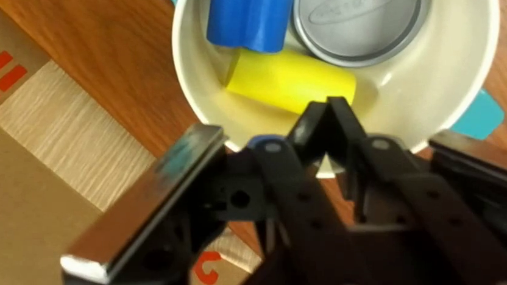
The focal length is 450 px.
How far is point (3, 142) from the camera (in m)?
0.234
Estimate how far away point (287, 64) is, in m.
0.215
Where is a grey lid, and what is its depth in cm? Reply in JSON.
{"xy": [361, 0], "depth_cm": 22.2}
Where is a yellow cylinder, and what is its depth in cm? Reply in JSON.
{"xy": [286, 79], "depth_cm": 21.4}
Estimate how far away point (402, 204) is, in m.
0.096
